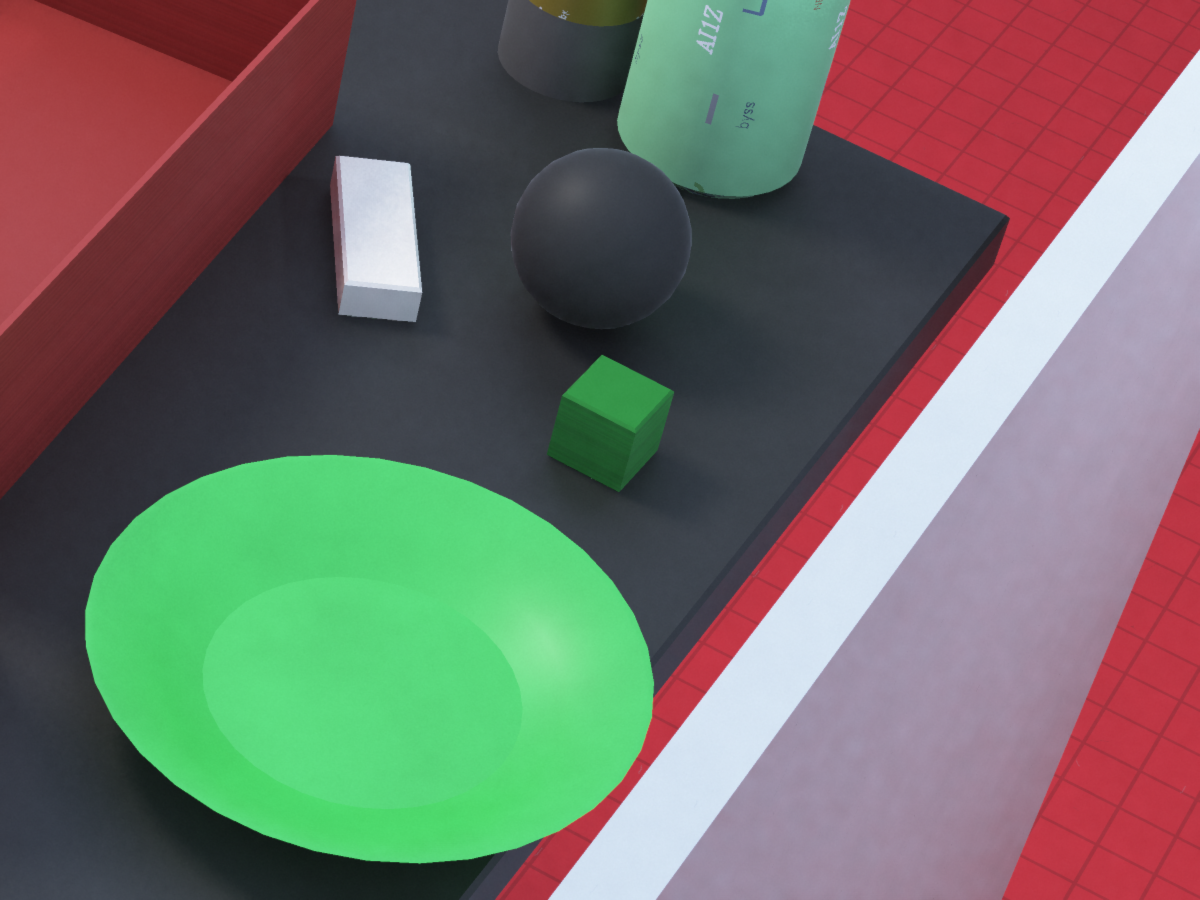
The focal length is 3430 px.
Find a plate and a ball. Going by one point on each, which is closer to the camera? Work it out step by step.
Plate: pixel (369, 659), depth ≈ 119.3 cm
Ball: pixel (601, 238), depth ≈ 131.7 cm
Depths: 119.3 < 131.7
Closer to the camera: plate
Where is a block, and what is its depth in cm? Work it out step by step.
Location: (610, 423)
Edges: (584, 473), (635, 372)
Size in the image = √((635 - 584)² + (473 - 372)²) = 113 px
True size ≈ 4.3 cm
Distance from the camera = focal length × true size / size in the image = 3430 × 4.3 / 113 = 130.5 cm
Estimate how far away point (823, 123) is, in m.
2.928
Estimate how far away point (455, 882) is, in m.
1.129
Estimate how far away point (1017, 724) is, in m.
1.372
